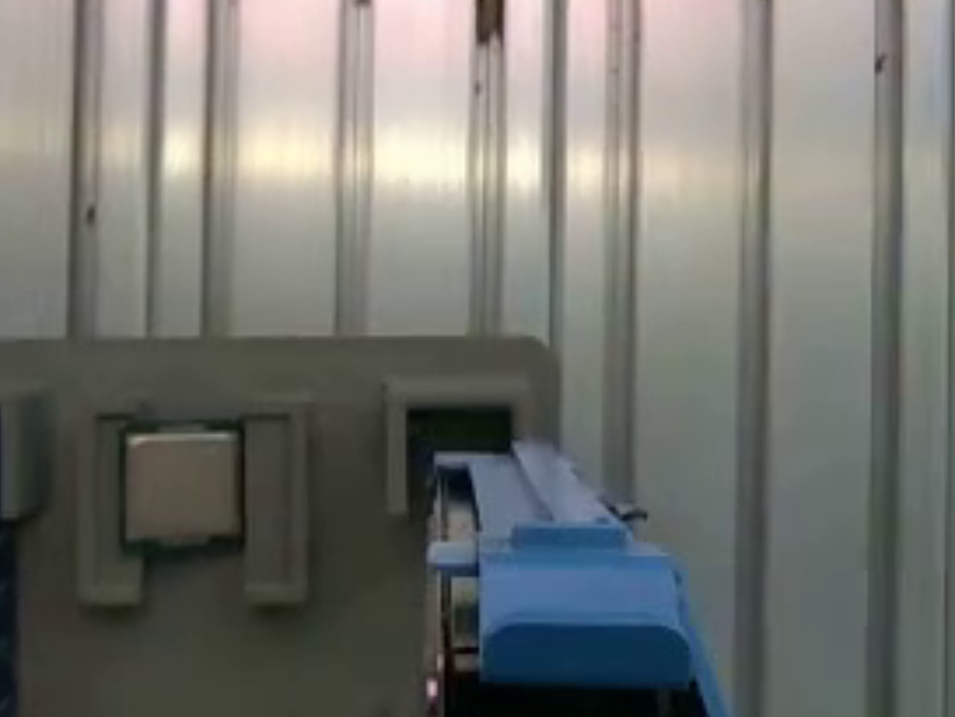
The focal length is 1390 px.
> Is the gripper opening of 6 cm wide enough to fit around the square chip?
Yep
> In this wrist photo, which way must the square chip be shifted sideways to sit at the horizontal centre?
Right
